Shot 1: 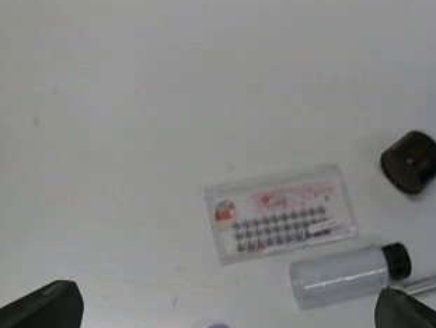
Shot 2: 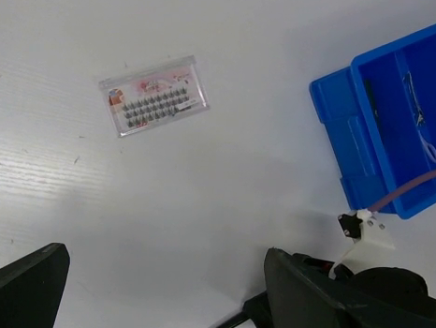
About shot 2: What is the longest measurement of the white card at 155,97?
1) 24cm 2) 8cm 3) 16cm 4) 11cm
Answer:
4
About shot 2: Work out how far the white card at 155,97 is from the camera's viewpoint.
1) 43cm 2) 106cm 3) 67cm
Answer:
1
